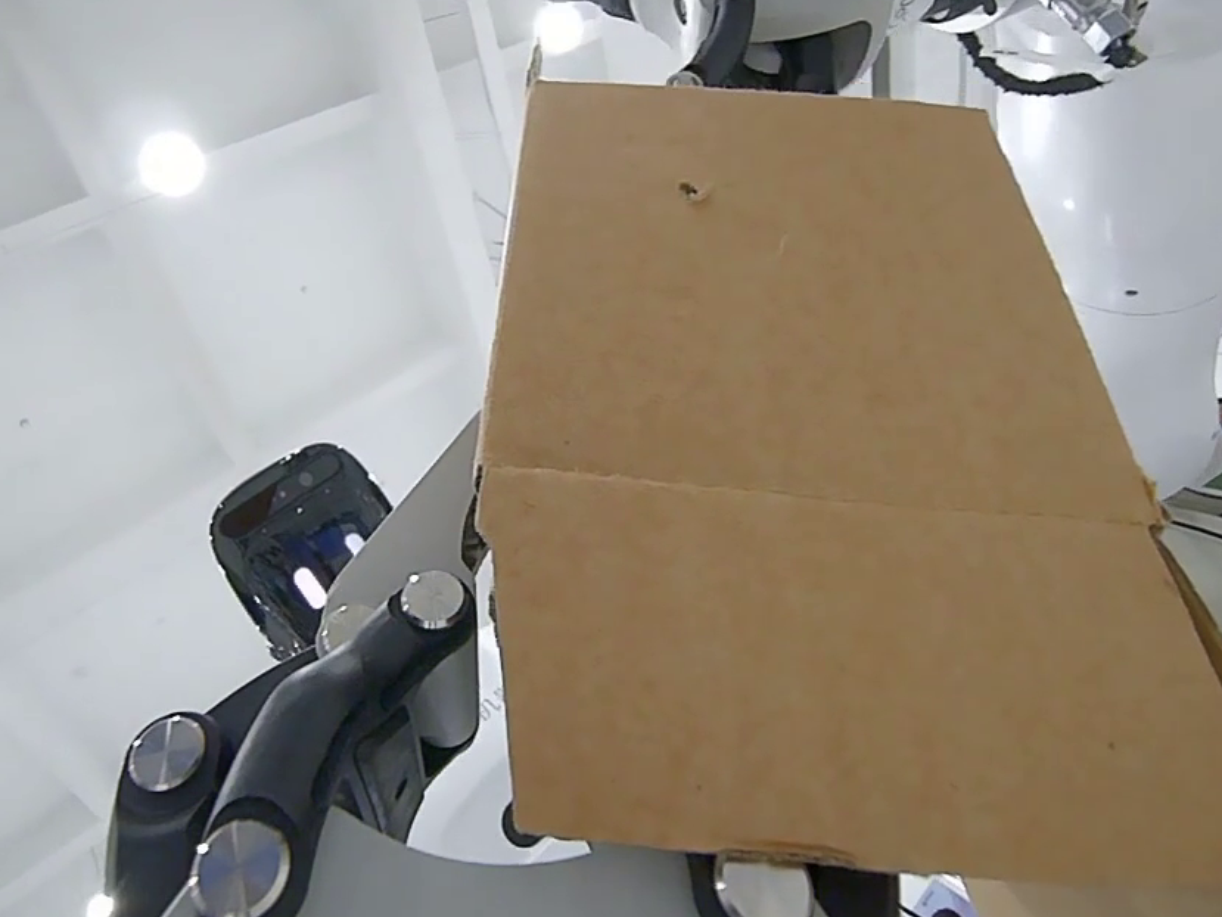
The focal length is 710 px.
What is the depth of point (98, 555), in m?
4.076
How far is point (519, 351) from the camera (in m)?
0.086
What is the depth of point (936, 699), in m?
0.065
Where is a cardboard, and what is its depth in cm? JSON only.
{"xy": [818, 513], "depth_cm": 7.4}
